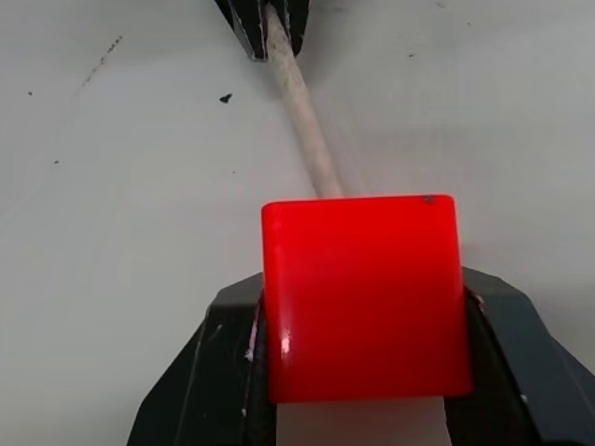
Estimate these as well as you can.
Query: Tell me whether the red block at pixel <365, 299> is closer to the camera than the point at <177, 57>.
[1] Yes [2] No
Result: 1
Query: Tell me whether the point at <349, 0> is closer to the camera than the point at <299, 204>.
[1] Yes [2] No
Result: 2
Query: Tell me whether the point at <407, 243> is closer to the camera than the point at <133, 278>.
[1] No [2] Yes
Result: 2
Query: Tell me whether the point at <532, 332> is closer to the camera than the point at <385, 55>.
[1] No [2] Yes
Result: 2
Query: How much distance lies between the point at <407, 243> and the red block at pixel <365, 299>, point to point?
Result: 1.0 cm
